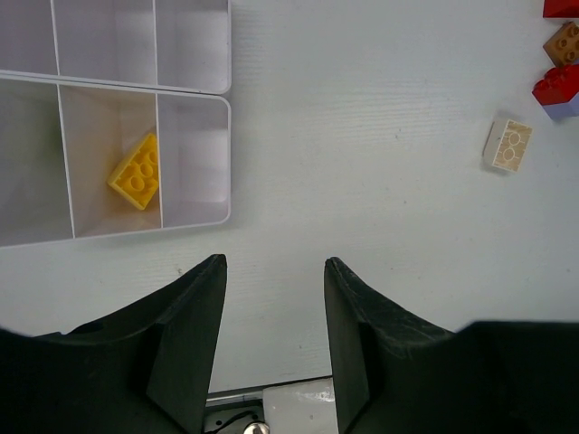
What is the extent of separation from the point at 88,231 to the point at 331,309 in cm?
18.6

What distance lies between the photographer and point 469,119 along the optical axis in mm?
360

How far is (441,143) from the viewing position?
36.1 centimetres

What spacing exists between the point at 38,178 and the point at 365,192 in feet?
0.929

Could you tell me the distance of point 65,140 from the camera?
0.205 m

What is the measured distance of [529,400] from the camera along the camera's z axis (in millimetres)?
30

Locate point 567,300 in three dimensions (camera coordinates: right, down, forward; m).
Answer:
(0.345, 0.096, 0.428)

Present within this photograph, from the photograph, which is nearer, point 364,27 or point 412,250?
point 364,27

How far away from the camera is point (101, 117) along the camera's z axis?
0.862ft

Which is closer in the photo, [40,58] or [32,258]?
[40,58]

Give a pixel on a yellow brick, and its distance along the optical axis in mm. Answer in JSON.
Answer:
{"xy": [136, 170], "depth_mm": 286}

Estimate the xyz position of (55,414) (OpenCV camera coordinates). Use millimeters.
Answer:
(-31, 26, 47)

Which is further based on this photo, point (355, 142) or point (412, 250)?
point (412, 250)

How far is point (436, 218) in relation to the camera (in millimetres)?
378

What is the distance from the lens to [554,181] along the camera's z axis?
39.0cm

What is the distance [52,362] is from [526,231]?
18.36 inches

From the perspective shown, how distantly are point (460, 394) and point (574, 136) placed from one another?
0.467 meters

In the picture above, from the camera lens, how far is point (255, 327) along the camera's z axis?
37.5 centimetres

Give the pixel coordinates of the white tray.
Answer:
[225, 145]
